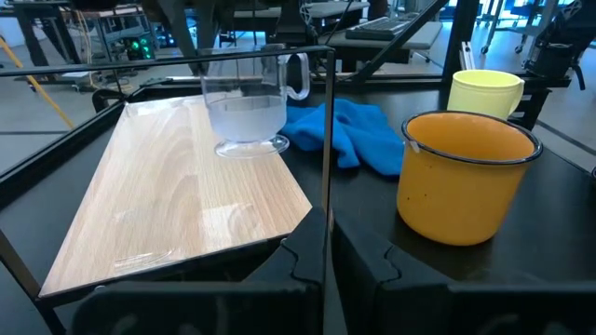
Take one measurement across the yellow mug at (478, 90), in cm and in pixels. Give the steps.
True size ≈ 10.2 cm
Edges: (451, 86), (520, 98)
Apparent size = √((520 − 451)² + (98 − 86)²) = 70 px
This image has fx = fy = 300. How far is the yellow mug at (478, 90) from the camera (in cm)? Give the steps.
Depth = focal length × true size ÷ apparent size = 300 × 10.2 ÷ 70 = 43.7 cm
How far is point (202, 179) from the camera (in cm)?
32.0
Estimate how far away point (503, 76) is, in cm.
44.2
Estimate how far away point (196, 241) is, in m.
0.24
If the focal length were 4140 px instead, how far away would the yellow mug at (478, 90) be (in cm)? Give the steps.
Depth = focal length × true size ÷ apparent size = 4140 × 10.2 ÷ 70 = 603.3 cm
